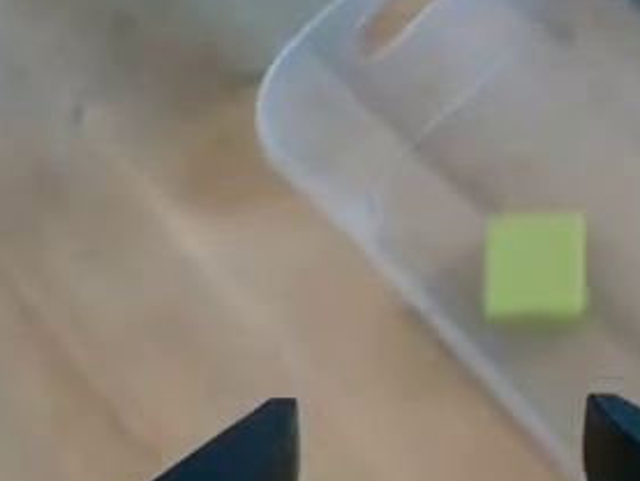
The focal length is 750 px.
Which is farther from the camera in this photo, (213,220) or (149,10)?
(149,10)

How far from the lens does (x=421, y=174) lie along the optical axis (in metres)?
0.281

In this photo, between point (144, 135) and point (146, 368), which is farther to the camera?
point (144, 135)

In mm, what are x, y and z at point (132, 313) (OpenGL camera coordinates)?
(-73, -29, -300)

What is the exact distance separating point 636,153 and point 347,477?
0.153 metres

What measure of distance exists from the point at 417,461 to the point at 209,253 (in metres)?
0.113

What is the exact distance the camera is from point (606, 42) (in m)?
0.273

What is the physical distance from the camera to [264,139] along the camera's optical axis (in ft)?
0.995

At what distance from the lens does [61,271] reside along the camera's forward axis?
315 mm

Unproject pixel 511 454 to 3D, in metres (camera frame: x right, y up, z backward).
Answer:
(0.065, -0.072, -0.244)

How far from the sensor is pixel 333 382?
26.8 centimetres

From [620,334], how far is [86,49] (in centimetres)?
25.2

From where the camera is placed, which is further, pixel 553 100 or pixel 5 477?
pixel 5 477

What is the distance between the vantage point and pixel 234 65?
12.15 inches

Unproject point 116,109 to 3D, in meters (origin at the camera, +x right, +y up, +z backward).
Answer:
(-0.085, 0.055, -0.329)

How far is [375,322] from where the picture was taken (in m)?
0.270

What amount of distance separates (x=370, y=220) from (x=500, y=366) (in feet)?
0.238

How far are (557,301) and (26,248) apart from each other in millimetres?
219

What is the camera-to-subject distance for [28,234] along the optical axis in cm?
32.5

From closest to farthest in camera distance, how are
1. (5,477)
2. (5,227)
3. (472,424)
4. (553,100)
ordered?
1. (472,424)
2. (553,100)
3. (5,477)
4. (5,227)

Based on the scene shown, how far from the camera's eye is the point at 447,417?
9.96 inches

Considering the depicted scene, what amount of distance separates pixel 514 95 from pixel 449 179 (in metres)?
0.039

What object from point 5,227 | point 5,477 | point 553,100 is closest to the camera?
point 553,100
